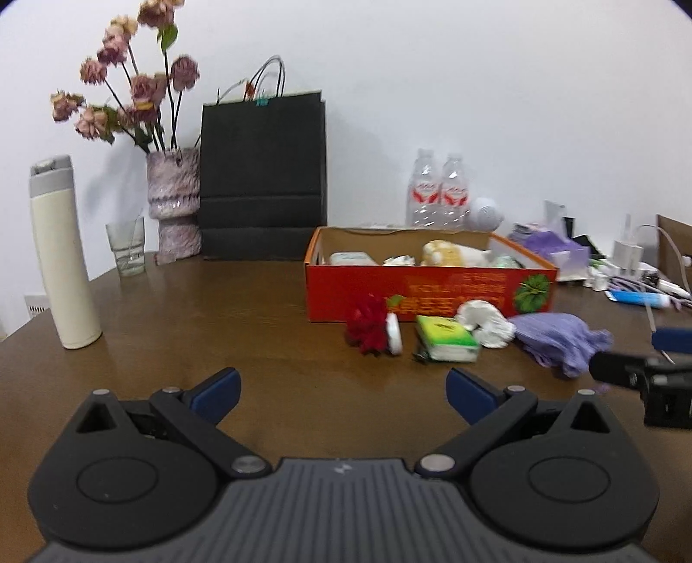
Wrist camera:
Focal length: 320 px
The estimated depth of the black paper bag located at 264,182 from the camera is 58 centimetres.
The estimated depth of the purple cloth pouch located at 558,340 from the camera is 27 centimetres.
The estimated depth of the red flower located at 366,330 from the camera is 30 centimetres.
The estimated depth of the open red cardboard box located at 427,297 from the camera is 36 centimetres.
The estimated depth of the white round disc located at 393,332 from the camera is 29 centimetres.
